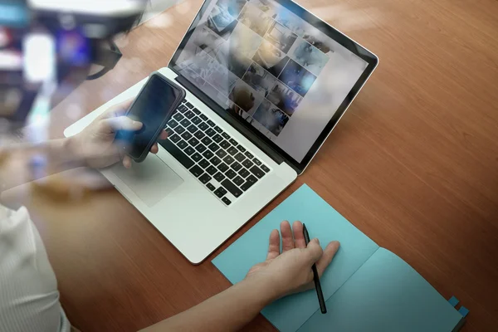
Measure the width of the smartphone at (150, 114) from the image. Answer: roughly 0.07 metres
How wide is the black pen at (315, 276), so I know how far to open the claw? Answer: roughly 0.01 metres
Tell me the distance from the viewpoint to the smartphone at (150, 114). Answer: roughly 1.25 metres
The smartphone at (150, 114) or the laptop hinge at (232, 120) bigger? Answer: the laptop hinge
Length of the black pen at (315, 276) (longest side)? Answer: roughly 0.15 metres
